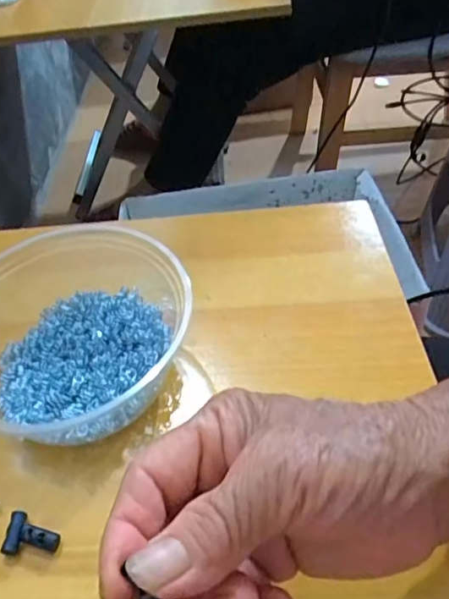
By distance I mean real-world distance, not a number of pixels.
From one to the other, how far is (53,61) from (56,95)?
0.10 metres

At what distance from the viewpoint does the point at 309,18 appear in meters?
1.03

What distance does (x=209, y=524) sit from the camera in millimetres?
172

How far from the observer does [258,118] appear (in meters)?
1.46

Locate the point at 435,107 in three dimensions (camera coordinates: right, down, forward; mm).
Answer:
(376, -343, 917)

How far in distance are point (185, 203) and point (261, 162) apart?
66.4 centimetres

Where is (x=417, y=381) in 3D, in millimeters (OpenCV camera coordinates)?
(109, 45, 305)

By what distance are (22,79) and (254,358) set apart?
3.980 ft

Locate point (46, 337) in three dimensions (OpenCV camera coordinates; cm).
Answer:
(-10.9, 2.3, 31.6)

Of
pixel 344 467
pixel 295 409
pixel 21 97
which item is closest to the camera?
pixel 344 467

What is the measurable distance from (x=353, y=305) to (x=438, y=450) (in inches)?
6.37

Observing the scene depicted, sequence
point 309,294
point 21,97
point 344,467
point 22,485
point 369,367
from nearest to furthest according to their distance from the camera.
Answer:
point 344,467 → point 22,485 → point 369,367 → point 309,294 → point 21,97

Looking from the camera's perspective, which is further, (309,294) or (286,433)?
(309,294)

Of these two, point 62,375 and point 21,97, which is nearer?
point 62,375

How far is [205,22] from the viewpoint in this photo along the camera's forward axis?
0.77 metres

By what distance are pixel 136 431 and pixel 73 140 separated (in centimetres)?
145.1

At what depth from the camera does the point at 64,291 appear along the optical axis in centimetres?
37.3

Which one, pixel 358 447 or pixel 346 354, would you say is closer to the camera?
pixel 358 447

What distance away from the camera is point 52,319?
323 millimetres

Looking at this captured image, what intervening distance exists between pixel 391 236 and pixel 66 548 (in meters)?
0.58

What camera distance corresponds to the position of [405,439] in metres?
0.19

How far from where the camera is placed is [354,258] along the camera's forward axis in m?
0.37

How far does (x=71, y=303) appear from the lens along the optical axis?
1.076ft
